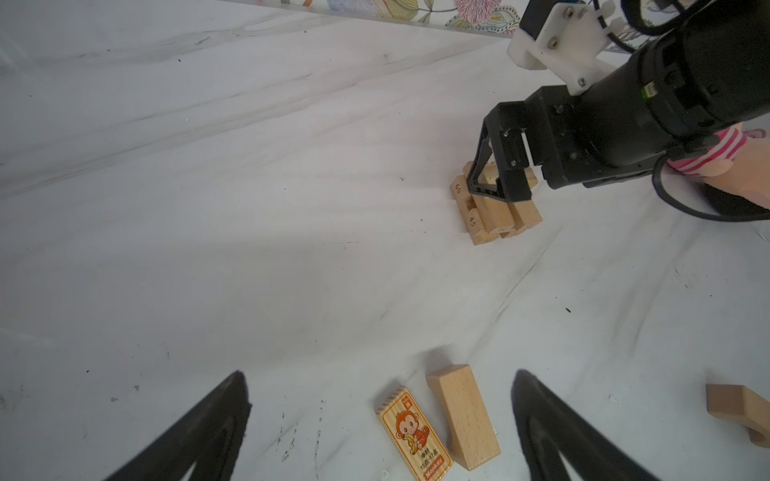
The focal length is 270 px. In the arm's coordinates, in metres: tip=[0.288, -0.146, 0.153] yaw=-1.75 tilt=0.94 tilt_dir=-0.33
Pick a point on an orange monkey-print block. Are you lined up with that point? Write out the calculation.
Orange monkey-print block: at (407, 426)
Spot straight below the gripper: (342, 381)
Error right in the picture ≈ 0.049 m
Error up in the picture ≈ -0.029 m
Picture right, in the arm's axes = (cos(yaw), sin(yaw)) = (cos(-1.75), sin(-1.75)) = (-0.178, -0.984)
Picture up, in the arm's axes = (-sin(yaw), cos(yaw)) = (0.984, -0.178)
Move = error right × picture right + error up × picture up = 0.049 × (-0.178, -0.984) + (-0.029) × (0.984, -0.178) = (-0.037, -0.043) m
New position = tip + move = (0.288, -0.146) + (-0.037, -0.043) = (0.251, -0.189) m
Length of the move = √((-0.037)² + (-0.043)²) = 0.057 m
Lined up (within 0.02 m)? 0.057 ≥ 0.02, so no
